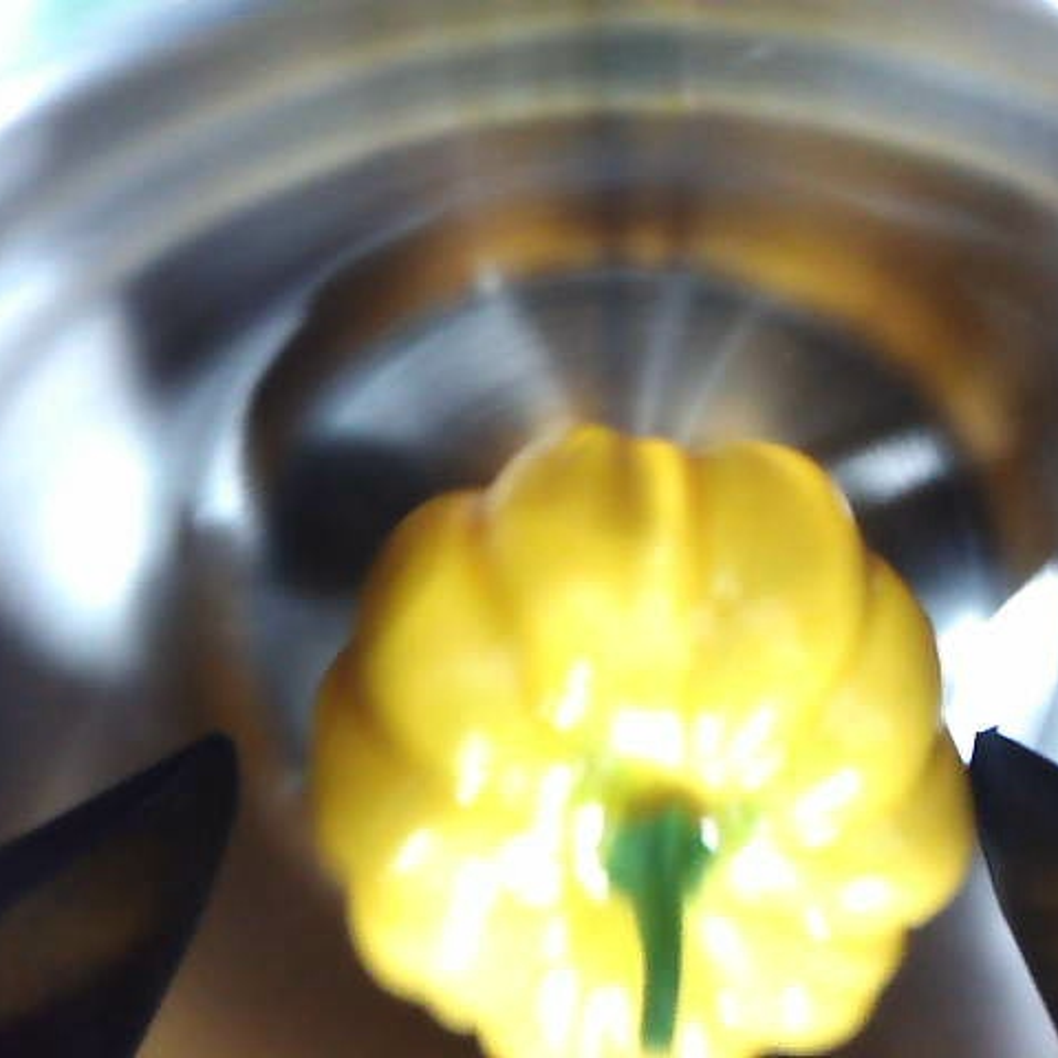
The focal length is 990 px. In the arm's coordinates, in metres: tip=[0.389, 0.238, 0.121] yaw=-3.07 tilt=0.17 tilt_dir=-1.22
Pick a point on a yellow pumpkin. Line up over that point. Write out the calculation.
Yellow pumpkin: pixel (640, 862)
Going straight down, the gripper lands at: (609, 764)
Offset right in the picture ~ 0.004 m
Offset up in the picture ~ 0.003 m
Picture right, in the arm's axes = (cos(yaw), sin(yaw)) = (cos(-3.07), sin(-3.07)) = (-0.997, -0.072)
Picture up, in the arm's axes = (-sin(yaw), cos(yaw)) = (0.072, -0.997)
Move = offset right * picture right + offset up * picture up = 0.004 * (-0.997, -0.072) + 0.003 * (0.072, -0.997) = (-0.004, -0.003) m
Target = tip + move = (0.389, 0.238) + (-0.004, -0.003) = (0.385, 0.235) m
Distance to move = sqrt((-0.004)**2 + (-0.003)**2) = 0.005 m
Already lined up (within 0.02 m)? 0.005 < 0.02, so yes
